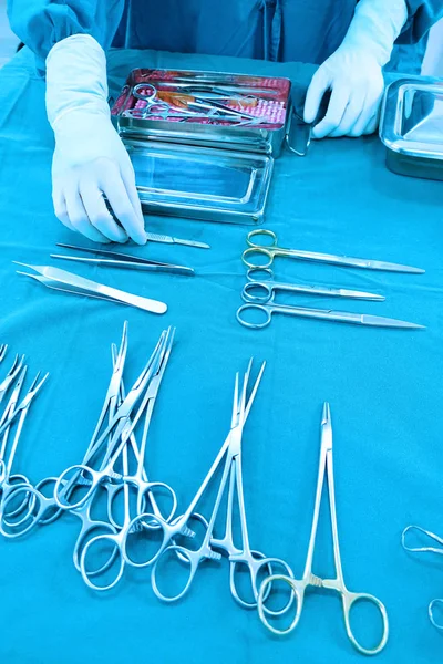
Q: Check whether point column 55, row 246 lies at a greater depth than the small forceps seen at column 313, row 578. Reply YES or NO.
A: YES
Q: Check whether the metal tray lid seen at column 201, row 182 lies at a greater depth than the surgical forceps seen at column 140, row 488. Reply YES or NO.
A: YES
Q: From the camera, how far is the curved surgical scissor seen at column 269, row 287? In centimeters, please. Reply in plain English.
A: The curved surgical scissor seen at column 269, row 287 has a depth from the camera of 57.2 centimeters.
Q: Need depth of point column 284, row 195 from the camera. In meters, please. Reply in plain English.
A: Point column 284, row 195 lies at roughly 0.646 meters from the camera.
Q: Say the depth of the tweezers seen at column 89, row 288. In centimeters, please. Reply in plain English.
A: The tweezers seen at column 89, row 288 is at a depth of 56.8 centimeters.
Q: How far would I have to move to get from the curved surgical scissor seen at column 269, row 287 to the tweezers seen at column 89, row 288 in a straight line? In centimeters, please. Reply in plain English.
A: Measured point to point, the curved surgical scissor seen at column 269, row 287 and the tweezers seen at column 89, row 288 are 14.3 centimeters apart.
